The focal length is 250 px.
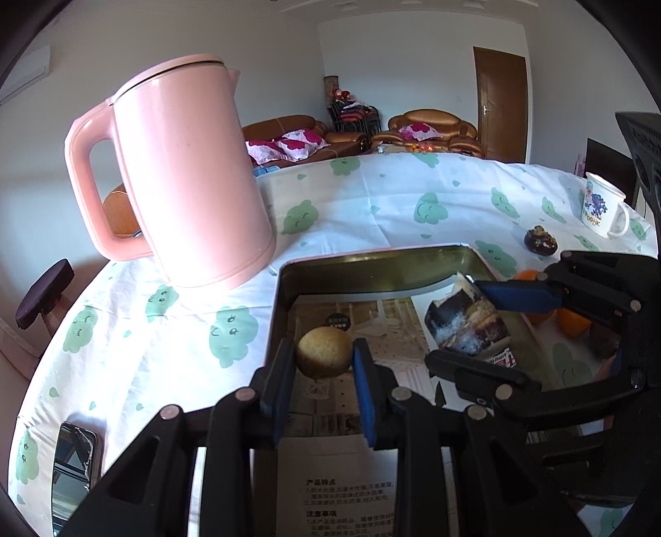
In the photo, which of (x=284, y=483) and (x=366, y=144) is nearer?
(x=284, y=483)

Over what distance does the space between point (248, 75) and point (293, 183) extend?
3.19 meters

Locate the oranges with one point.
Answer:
(571,320)

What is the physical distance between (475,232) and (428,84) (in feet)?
13.89

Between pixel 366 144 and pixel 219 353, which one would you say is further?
pixel 366 144

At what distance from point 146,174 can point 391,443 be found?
0.24 m

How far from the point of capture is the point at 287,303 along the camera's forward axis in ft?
0.64

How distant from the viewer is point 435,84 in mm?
2752

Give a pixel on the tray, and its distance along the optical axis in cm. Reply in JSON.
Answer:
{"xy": [372, 269], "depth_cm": 18.9}

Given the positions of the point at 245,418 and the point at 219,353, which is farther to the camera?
the point at 219,353

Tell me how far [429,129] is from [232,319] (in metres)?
3.59

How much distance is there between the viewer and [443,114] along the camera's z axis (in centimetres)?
279.6

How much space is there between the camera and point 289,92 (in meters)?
2.88

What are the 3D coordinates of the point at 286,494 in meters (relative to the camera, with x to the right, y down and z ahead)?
(-0.019, 0.112, 0.097)

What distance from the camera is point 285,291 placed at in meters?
0.19

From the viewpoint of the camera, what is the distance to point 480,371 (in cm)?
8.6

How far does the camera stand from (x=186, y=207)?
0.19 meters

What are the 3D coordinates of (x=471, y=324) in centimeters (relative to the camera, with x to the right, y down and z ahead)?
(7.1, 2.0, 10.5)

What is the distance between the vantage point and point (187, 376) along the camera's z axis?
164mm
